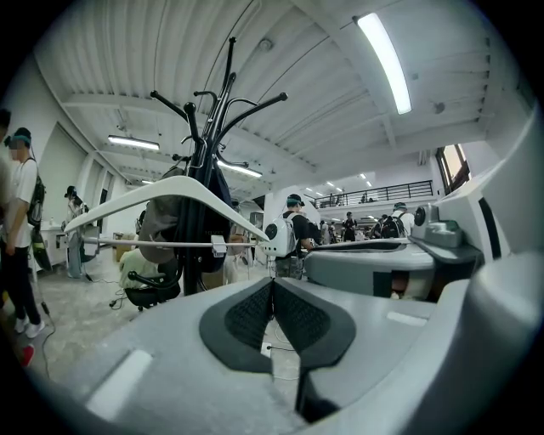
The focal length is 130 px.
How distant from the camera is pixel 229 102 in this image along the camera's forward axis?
341 millimetres

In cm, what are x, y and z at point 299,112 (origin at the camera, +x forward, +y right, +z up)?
(165.3, 45.3, 159.0)

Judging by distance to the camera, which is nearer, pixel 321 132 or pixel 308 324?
pixel 308 324

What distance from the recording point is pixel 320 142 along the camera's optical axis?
2279 millimetres

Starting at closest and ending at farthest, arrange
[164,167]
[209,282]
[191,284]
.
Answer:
[191,284]
[209,282]
[164,167]

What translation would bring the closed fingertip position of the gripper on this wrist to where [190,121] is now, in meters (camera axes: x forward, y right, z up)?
(0.075, -0.156, 0.229)

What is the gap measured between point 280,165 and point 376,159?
7.790ft

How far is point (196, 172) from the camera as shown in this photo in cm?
27.3

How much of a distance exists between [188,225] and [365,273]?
1.031 ft

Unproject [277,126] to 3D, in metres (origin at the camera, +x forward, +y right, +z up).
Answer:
(2.004, 0.127, 1.575)

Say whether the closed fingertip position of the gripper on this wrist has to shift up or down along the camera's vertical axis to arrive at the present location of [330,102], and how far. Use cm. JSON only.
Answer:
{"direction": "up", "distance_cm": 163.6}

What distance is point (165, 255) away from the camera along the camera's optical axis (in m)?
0.282

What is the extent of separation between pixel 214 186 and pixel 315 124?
2325mm

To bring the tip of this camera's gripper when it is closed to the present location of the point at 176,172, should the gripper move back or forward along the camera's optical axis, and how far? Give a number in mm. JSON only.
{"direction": "forward", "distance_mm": 170}

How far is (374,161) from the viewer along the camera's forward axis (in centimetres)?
245.3

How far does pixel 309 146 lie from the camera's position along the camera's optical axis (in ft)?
8.106

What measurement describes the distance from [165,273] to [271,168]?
339.0 cm

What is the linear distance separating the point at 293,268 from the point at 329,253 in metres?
1.393

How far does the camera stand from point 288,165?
323.9cm

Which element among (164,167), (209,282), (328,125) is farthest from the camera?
(164,167)

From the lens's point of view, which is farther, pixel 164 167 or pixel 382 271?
pixel 164 167

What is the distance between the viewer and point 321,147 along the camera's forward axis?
2.435 meters

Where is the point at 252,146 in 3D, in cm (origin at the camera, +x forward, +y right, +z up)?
(262.3, -40.4, 151.4)

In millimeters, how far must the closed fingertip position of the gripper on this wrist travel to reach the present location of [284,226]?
1238

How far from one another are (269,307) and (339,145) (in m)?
2.999

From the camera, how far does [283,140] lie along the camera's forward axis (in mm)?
2378

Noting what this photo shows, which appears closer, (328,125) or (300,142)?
(328,125)
